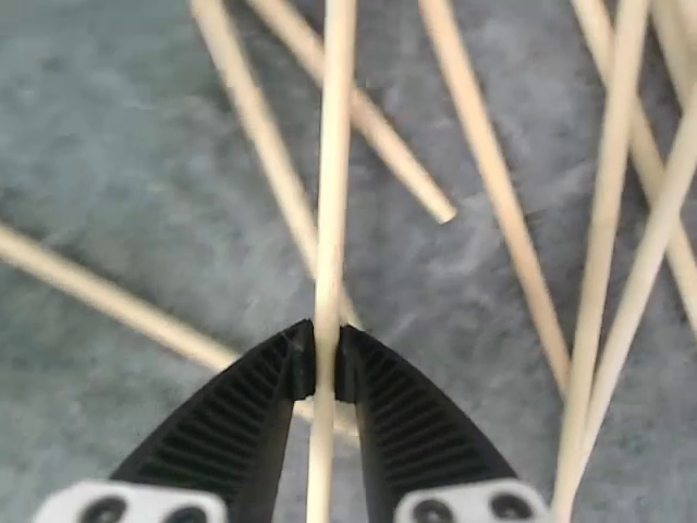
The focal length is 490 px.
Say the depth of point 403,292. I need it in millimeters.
130 mm.
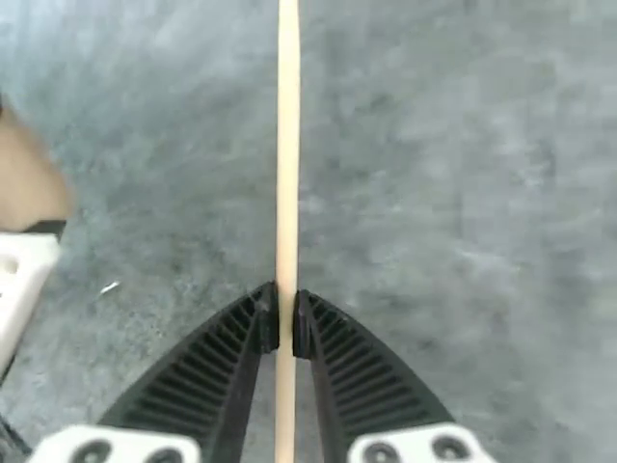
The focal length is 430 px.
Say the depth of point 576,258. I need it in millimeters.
134 mm.
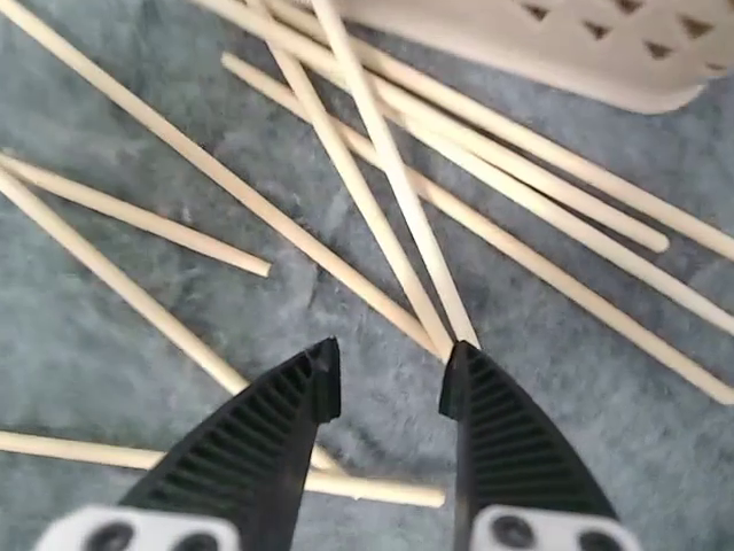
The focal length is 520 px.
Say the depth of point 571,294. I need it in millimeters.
161 mm.
